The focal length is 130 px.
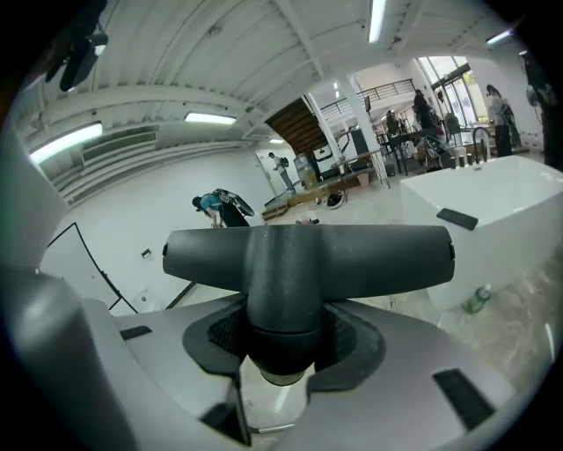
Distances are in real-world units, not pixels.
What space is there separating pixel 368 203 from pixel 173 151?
3.763m

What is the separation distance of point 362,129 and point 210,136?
367.9 centimetres

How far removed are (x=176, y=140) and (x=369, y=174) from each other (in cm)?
444.0

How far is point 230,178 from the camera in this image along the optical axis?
357.7 cm

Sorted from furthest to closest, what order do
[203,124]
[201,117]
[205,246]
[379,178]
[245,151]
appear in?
1. [245,151]
2. [379,178]
3. [203,124]
4. [201,117]
5. [205,246]

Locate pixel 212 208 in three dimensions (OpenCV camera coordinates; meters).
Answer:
(-1.199, -0.306, 2.022)

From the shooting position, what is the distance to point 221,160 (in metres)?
3.346

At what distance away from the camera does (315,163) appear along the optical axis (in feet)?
13.196

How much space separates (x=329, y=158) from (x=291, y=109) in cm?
183.2

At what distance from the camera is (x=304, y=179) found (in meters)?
4.130

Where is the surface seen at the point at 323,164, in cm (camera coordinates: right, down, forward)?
(117.3, -193.6, 381.5)

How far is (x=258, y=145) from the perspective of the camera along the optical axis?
15.668ft

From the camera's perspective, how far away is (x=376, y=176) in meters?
2.777

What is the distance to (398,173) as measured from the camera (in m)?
2.504

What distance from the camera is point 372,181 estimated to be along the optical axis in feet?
9.242

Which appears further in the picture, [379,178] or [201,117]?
[379,178]

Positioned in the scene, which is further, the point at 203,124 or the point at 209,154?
the point at 209,154

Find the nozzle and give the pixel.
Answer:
[308, 255]
